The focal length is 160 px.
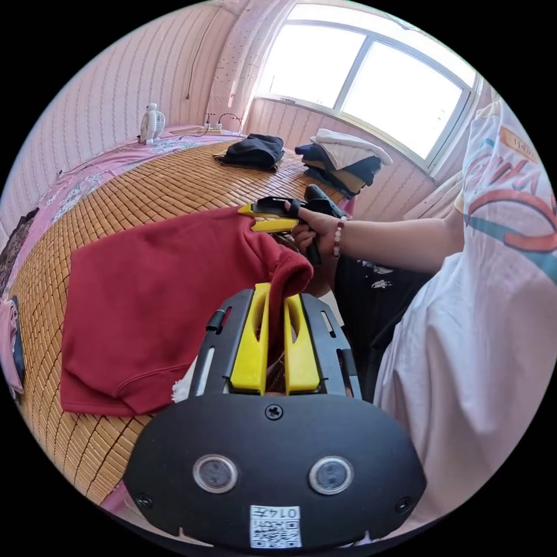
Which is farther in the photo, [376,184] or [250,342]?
[376,184]

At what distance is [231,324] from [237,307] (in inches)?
0.51

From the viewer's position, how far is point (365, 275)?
0.267m

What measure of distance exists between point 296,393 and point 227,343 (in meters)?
0.040

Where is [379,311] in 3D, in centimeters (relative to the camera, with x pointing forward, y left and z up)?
(22.3, -15.3, -4.2)

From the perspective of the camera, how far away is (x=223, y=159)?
0.497 metres

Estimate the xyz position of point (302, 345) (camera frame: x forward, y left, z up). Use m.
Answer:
(0.076, -0.011, -0.030)

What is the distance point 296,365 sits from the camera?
0.068 metres

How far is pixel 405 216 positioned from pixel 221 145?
4.731ft

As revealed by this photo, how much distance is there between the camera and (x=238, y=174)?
0.476 meters

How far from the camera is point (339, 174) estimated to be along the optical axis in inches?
21.27

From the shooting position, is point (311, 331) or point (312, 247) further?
point (312, 247)

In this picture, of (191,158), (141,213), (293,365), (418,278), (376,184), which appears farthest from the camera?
(376,184)

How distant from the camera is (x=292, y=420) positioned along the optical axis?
0.142 feet

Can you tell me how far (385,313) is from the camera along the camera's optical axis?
0.704 feet

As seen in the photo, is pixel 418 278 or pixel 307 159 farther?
pixel 307 159

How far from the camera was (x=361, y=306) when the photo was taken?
9.97 inches

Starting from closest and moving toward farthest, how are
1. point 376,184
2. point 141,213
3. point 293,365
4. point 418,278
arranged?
1. point 293,365
2. point 418,278
3. point 141,213
4. point 376,184

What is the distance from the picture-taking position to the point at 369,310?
0.237 meters

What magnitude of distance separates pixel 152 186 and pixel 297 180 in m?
0.508

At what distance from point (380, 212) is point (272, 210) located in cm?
140.4

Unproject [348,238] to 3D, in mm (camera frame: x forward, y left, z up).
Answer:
(243, -111, 73)

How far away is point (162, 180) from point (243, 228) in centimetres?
40.3
